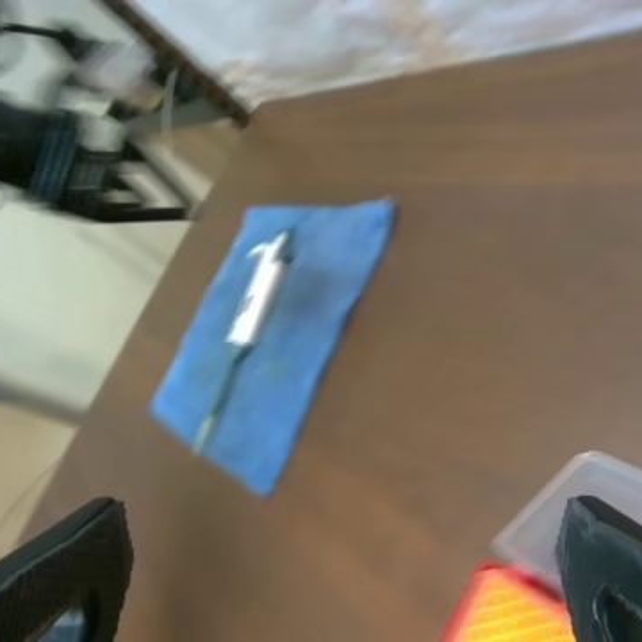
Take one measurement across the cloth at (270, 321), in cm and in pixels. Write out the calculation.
True span ≈ 31.2 cm
Opposite edges: (207, 458), (324, 205)
Span in pixels = √((324 − 207)² + (458 − 205)²) = 279 px
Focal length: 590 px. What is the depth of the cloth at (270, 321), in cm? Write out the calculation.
Depth = focal length × true span / span in pixels = 590 × 31.2 / 279 = 66.0 cm
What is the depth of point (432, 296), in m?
0.50
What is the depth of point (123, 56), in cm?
42.6
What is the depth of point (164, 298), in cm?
89.8
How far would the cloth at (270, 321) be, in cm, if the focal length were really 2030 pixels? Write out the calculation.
Depth = focal length × true span / span in pixels = 2030 × 31.2 / 279 = 227.0 cm
